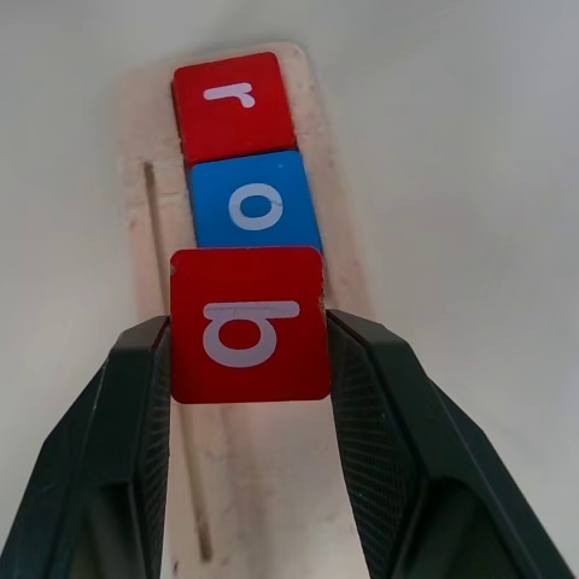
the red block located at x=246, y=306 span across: 3.1 cm.
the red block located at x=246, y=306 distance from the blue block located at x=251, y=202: 4.6 cm.
